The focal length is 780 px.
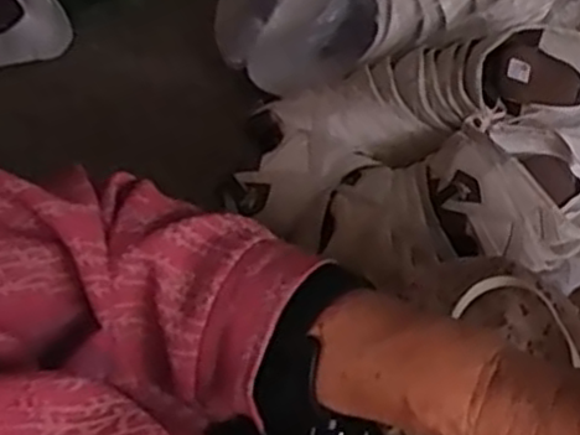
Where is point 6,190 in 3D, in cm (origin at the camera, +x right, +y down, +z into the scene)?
(-10.2, -1.2, 33.3)

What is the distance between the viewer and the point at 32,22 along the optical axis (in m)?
1.118

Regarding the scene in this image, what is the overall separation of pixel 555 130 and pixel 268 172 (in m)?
0.307

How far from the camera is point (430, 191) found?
76.4 cm

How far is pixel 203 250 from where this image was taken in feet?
1.135

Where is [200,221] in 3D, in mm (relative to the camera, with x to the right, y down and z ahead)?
(-34, 0, 349)

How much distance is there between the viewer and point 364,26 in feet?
2.908

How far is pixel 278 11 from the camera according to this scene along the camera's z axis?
0.935 metres

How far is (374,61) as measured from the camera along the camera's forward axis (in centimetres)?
89.6

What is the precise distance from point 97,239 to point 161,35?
0.787 metres

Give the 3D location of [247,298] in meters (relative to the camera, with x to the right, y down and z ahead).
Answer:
(-0.014, 0.031, 0.326)

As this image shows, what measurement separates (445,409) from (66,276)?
6.08 inches

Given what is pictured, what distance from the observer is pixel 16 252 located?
316 millimetres

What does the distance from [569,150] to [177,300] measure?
59.9cm

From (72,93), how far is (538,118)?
2.065 ft

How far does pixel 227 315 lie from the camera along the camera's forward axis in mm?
327

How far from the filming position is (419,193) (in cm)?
76.5
